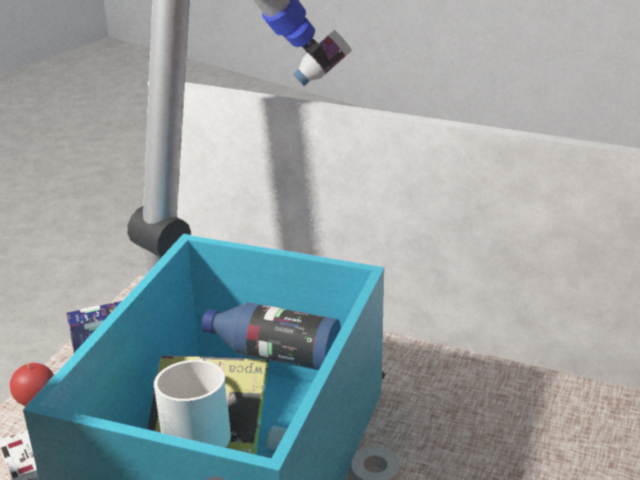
distance camera the surface at (383, 378)
Measure in m. Round it. Tell me briefly. 1.4m or so.
is the surface at (526, 60) behind the mug at (194, 412) depth-wise yes
Measure how far the mug at (194, 412) and the bottle at (333, 54) are from each other. Measure in m. Round it. Tell me briefly. The distance is about 0.8m.
